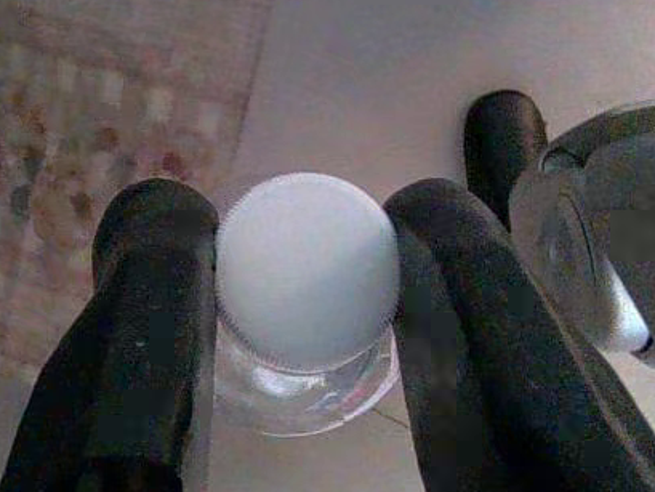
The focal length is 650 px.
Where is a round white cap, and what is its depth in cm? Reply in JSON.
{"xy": [309, 268], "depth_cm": 8.8}
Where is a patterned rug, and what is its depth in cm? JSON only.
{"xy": [60, 72], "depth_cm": 68.1}
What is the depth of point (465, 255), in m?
0.074
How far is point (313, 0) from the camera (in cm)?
61.9
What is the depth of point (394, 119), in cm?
62.0
